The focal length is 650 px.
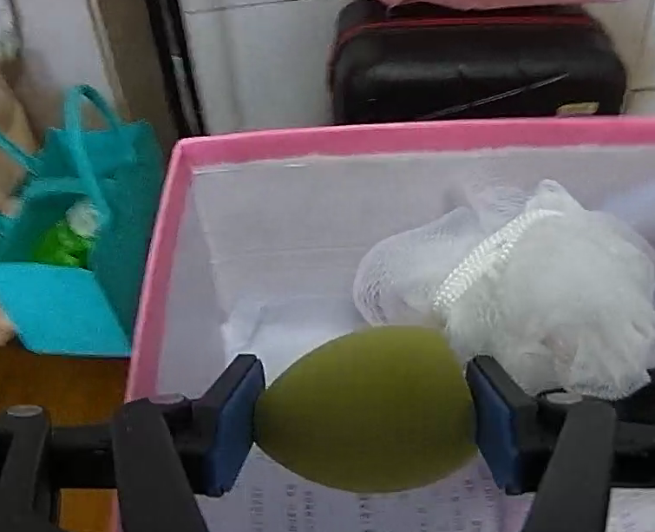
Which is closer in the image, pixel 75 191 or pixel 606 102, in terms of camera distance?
pixel 606 102

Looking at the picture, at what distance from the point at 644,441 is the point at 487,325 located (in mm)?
55

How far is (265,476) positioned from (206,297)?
7.3cm

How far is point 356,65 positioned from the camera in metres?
0.69

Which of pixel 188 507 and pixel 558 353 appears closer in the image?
pixel 188 507

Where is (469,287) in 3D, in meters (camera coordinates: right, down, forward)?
(0.032, 0.005, 0.144)

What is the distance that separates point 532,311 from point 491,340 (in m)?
0.01

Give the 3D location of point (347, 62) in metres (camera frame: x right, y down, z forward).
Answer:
(0.021, -0.227, 0.702)

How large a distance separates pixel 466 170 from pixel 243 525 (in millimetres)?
152

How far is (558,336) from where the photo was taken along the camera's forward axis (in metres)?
0.14

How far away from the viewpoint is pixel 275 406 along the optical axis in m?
0.14

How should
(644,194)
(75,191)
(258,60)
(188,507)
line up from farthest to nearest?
1. (258,60)
2. (75,191)
3. (644,194)
4. (188,507)

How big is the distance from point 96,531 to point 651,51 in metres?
1.14

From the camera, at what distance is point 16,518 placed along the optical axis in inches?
2.56

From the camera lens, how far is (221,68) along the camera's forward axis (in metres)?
0.90

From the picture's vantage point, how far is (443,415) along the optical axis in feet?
0.43

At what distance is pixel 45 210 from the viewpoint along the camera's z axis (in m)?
0.84

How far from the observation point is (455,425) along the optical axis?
0.434 ft

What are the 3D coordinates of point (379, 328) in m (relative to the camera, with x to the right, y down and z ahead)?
(0.011, 0.013, 0.139)

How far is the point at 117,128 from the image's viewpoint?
0.84m

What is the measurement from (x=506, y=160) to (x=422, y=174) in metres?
0.03

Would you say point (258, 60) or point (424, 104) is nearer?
point (424, 104)

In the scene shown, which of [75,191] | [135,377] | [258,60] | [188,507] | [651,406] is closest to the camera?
[188,507]
